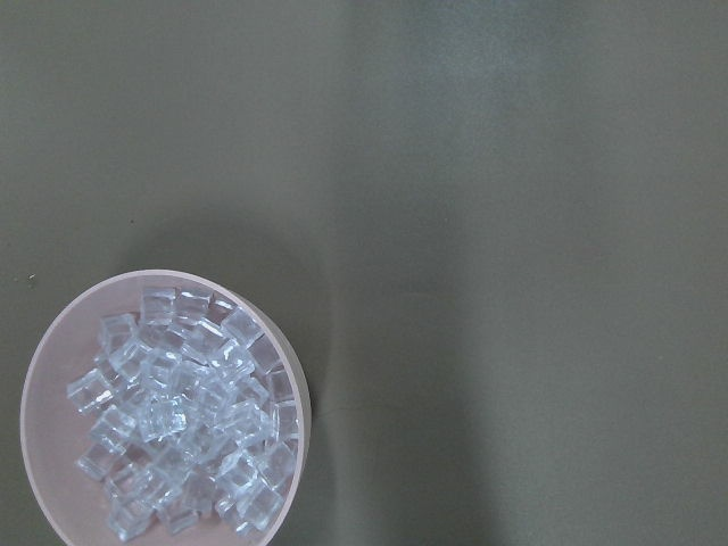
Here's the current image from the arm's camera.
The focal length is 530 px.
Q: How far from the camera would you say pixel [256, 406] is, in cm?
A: ~36.3 cm
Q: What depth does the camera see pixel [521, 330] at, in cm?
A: ~37.8 cm
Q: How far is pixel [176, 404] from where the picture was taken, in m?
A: ~0.363 m
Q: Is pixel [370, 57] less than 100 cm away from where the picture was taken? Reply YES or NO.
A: YES
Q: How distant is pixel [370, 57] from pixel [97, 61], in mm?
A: ~246 mm
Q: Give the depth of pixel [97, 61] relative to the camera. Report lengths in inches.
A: ~18.2 in
